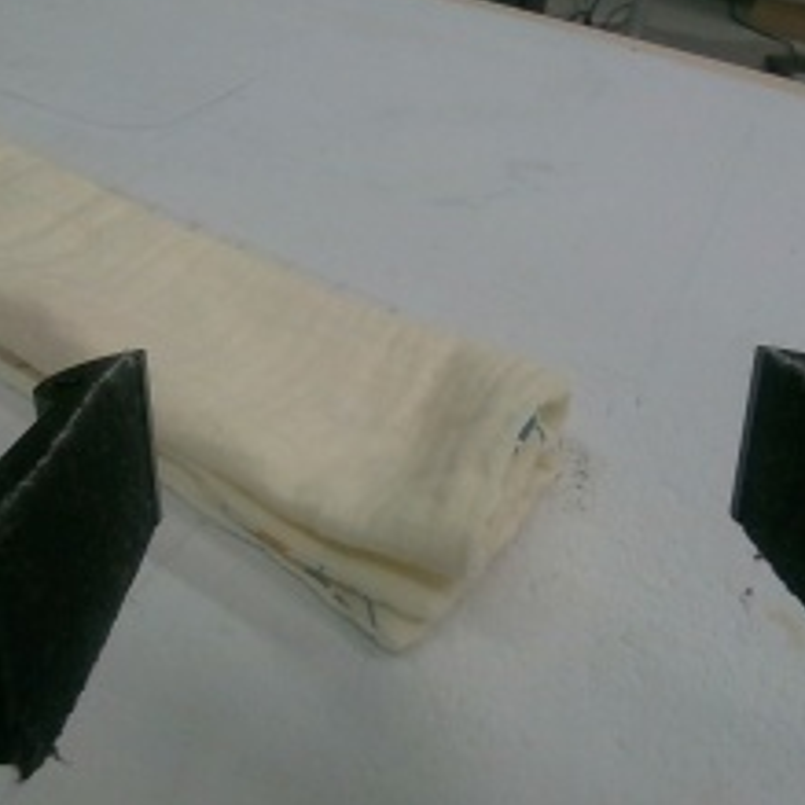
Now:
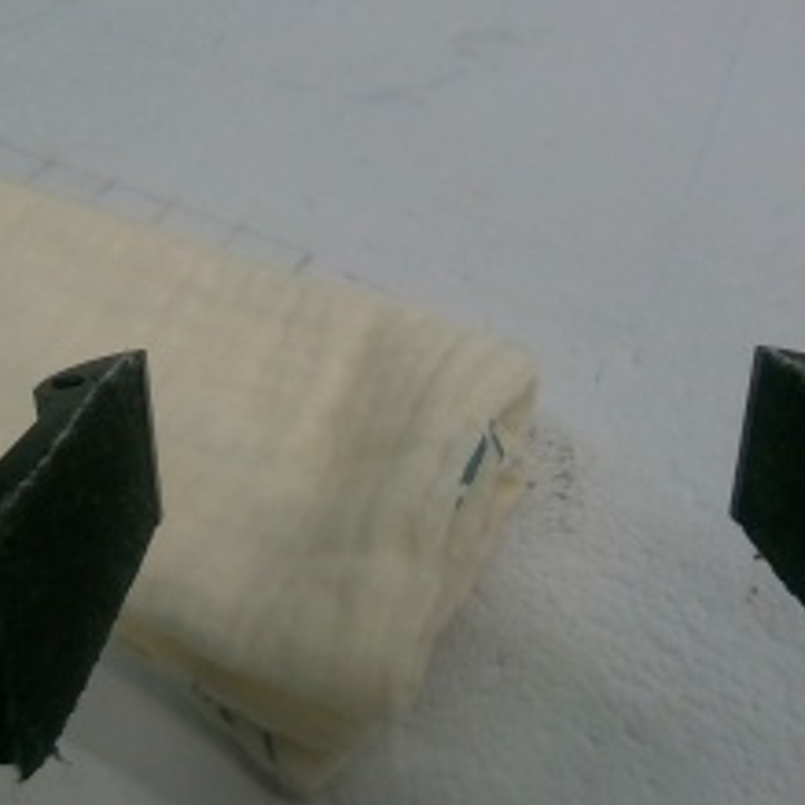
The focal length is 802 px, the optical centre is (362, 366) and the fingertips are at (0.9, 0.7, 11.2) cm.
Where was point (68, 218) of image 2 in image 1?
[233, 258]
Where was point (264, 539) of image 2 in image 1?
[374, 475]
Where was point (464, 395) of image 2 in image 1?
[522, 389]
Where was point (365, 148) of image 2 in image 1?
[437, 238]
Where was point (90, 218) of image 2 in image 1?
[249, 260]
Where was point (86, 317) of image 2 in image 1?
[248, 325]
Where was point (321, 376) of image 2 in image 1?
[416, 381]
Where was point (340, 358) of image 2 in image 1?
[429, 371]
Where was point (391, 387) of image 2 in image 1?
[468, 387]
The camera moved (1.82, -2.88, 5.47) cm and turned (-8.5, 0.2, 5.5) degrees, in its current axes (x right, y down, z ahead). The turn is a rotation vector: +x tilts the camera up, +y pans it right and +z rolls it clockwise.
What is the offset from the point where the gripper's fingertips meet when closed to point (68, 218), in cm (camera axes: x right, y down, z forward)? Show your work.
Same point in image 1: (233, 258)
Lens distortion: small
Without the rotation = (233, 258) rotated by (8.5, -0.2, -5.5) degrees = (210, 147)
Disparity in x = 210 − 68 = 142 px
Pixels from centre = 210 − 362 = -152 px
Depth = (focal length × move right − pixels from centre × move ahead) ÷ disparity = (802 × 1.82 − (-152) × 5.47) ÷ 142 = (1459.64 − (-831.44)) ÷ 142 = 2291.08 ÷ 142 = 16.1 cm
Right of the camera = (x − centre x) × depth ÷ focal length = (68 − 362) × 16.1 ÷ 802 = -5.9 cm
Down from the camera = (y − centre y) × depth ÷ focal length = (218 − 366) × 16.1 ÷ 802 = -3.0 cm
From the fingertips = (right, down, depth) − fingertips = (-5.9, -3.0, 16.1) − (0.9, 0.7, 11.2) = (-6.8, -3.7, 4.9) cm
Between the fingers? no
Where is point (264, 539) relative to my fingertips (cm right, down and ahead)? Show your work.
Same point in image 1: (374, 475)
Lens distortion: small
Without the rotation = (374, 475) rotated by (8.5, -0.2, -5.5) degrees = (376, 354)
Disparity in y = 354 − 539 = -185 px
Pixels from centre = 354 − 366 = -12 px
Depth = (focal length × move down − pixels from centre × move ahead) ÷ disparity = (802 × (-2.88) − (-12) × 5.47) ÷ (-185) = (-2309.76 − (-65.64)) ÷ (-185) = -2244.12 ÷ (-185) = 12.1 cm
Right of the camera = (x − centre x) × depth ÷ focal length = (264 − 362) × 12.1 ÷ 802 = -1.5 cm
Down from the camera = (y − centre y) × depth ÷ focal length = (539 − 366) × 12.1 ÷ 802 = 2.6 cm
From the fingertips = (right, down, depth) − fingertips = (-1.5, 2.6, 12.1) − (0.9, 0.7, 11.2) = (-2.4, 1.9, 0.9) cm
Between the fingers? no
